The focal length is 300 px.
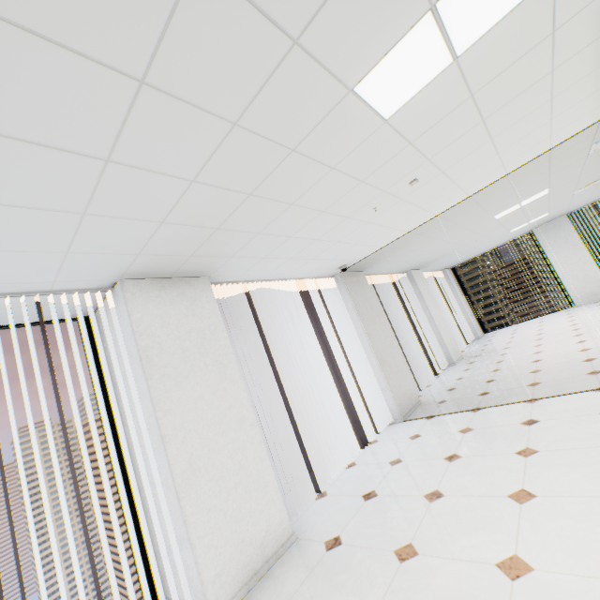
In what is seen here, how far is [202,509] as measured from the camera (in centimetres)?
261

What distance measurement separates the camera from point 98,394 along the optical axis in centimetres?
321

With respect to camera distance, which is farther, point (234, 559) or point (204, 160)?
point (234, 559)

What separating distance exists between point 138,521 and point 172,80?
3.77 metres

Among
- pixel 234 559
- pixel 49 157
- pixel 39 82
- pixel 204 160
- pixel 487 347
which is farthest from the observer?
pixel 487 347

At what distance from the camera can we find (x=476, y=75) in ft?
6.68

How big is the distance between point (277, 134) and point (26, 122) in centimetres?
121

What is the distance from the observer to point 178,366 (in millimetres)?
2963

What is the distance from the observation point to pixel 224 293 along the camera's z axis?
454 centimetres

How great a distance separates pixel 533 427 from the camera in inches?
136

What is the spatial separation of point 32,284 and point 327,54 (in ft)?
8.92

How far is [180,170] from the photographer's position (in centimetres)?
185

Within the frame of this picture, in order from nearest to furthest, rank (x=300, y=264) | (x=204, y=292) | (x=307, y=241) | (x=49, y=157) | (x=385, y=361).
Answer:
(x=49, y=157), (x=204, y=292), (x=307, y=241), (x=300, y=264), (x=385, y=361)

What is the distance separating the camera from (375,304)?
6516mm

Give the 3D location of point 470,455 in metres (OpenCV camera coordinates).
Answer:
(1.93, 1.76, 3.40)

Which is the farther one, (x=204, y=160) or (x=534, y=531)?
(x=534, y=531)

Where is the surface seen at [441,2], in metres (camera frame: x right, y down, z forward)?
(0.68, -1.44, 1.45)

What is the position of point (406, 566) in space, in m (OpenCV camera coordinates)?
(0.78, 1.96, 2.20)

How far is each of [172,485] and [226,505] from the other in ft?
1.79

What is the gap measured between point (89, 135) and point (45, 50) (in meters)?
0.39

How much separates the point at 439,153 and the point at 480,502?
10.4ft

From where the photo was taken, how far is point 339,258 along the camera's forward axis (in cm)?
503

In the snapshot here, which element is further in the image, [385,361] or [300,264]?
[385,361]
